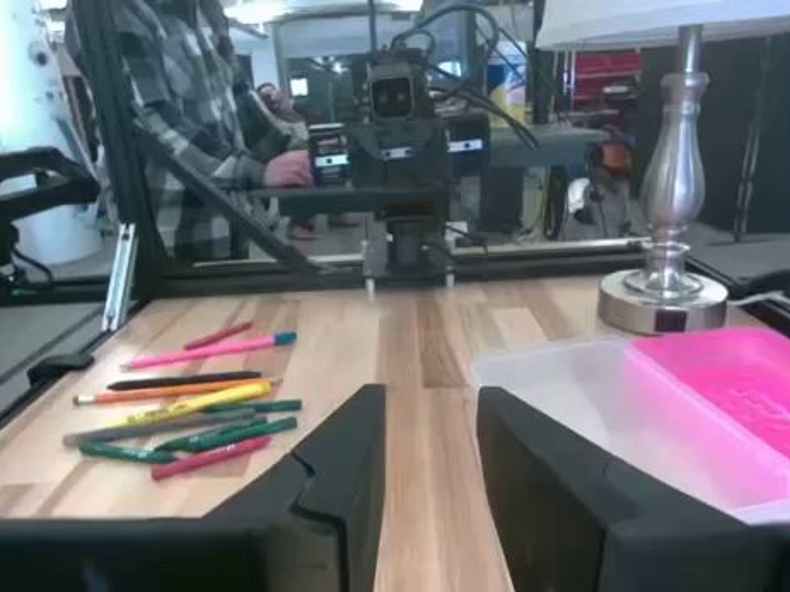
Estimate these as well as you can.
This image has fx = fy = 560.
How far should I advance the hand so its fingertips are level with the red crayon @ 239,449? 25.5 centimetres forward.
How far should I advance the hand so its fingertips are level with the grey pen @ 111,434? 28.6 centimetres forward.
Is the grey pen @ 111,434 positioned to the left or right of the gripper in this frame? Left!
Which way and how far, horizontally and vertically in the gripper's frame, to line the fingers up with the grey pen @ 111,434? The in-plane displacement from the gripper axis to the grey pen @ 111,434 amounts to 22.9 centimetres left and 19.5 centimetres down.
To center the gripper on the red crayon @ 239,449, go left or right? The answer is left.
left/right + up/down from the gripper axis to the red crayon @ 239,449 The gripper should go 11.7 centimetres left and 18.7 centimetres down.
